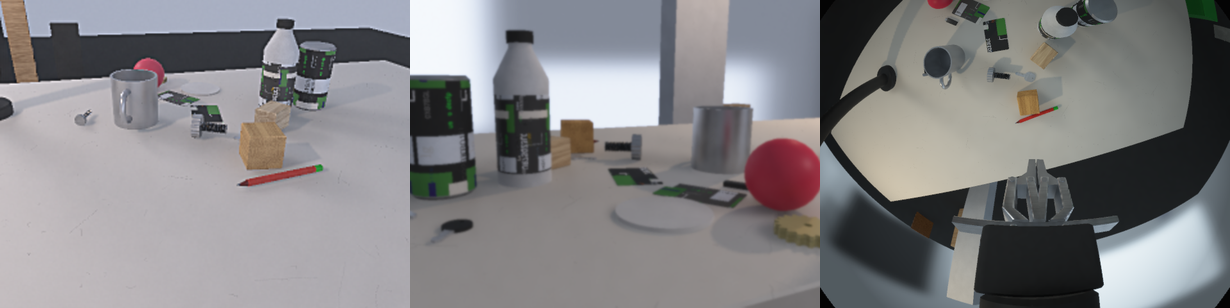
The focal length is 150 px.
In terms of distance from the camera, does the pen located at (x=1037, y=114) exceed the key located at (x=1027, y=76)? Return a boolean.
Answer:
True
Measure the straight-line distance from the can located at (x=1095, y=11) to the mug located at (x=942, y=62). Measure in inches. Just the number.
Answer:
14.9
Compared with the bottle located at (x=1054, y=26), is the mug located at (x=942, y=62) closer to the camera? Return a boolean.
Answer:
False
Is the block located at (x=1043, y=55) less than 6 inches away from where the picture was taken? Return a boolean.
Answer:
False
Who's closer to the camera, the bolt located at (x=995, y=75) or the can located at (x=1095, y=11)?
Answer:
can
